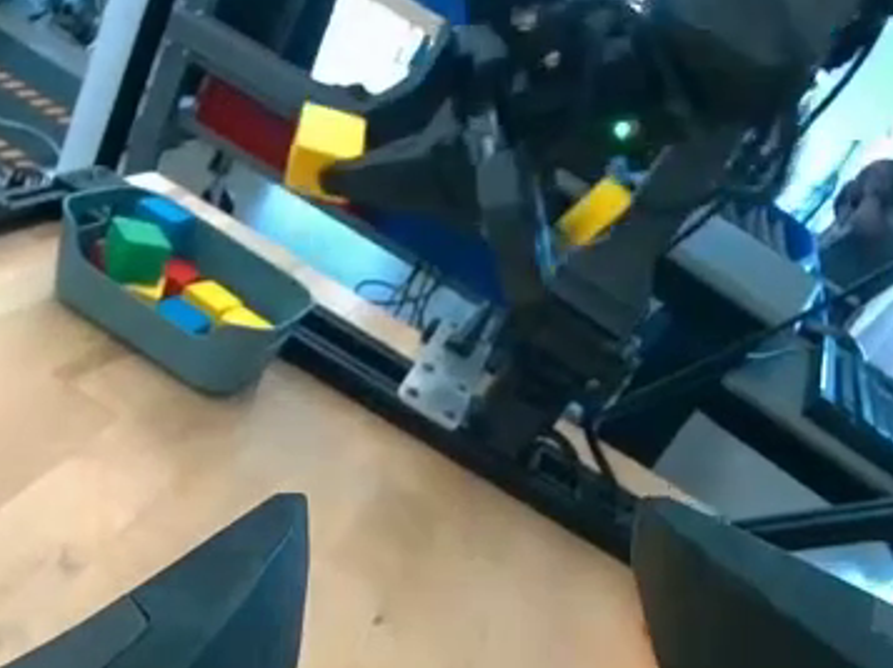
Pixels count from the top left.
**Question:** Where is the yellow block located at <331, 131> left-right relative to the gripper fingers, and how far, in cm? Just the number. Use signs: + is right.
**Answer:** -4.2

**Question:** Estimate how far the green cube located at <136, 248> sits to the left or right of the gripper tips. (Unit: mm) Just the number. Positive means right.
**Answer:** -169

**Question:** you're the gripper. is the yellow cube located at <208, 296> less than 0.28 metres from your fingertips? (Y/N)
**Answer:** N

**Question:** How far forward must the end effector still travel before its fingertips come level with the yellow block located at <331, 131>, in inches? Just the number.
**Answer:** 12.0

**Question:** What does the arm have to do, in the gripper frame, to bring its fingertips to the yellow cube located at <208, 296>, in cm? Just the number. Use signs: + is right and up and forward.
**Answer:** (-13.3, -5.8, 41.8)

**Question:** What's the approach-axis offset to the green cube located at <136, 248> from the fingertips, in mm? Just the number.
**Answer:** 393

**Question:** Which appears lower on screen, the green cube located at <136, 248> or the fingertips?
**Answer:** the fingertips

